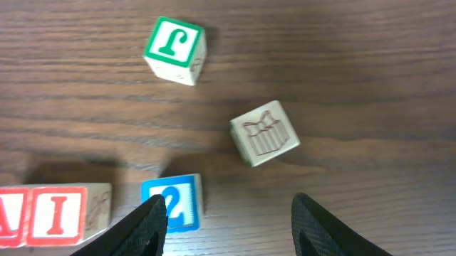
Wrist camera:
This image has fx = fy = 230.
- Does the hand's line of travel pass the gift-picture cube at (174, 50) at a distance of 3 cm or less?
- no
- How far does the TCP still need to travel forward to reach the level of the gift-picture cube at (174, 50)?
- about 7.5 cm
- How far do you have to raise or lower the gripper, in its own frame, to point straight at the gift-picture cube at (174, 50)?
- 5.5 cm up
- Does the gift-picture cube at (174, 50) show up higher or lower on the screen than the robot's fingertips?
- higher
